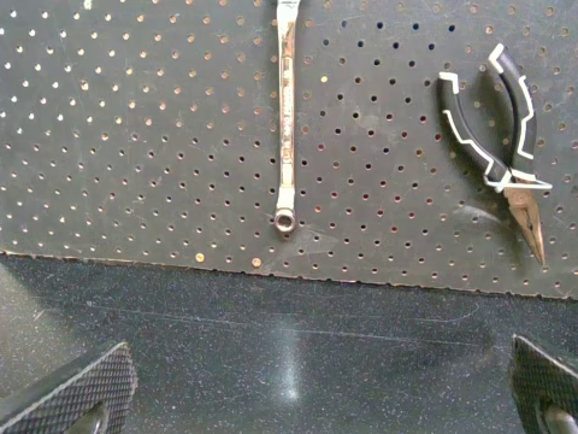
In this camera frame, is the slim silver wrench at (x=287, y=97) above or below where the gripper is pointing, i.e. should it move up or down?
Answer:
Up.
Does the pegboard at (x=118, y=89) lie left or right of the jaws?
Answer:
Left.
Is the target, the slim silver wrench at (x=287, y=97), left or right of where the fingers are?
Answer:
Left.
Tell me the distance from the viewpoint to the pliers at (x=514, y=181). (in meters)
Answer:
About 0.295 m.
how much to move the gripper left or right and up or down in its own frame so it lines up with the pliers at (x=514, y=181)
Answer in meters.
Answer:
0.140 m to the right, then 0.033 m down.
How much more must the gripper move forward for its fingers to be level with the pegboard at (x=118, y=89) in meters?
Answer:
About 0.249 m.
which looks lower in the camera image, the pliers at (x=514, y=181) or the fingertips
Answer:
The fingertips.
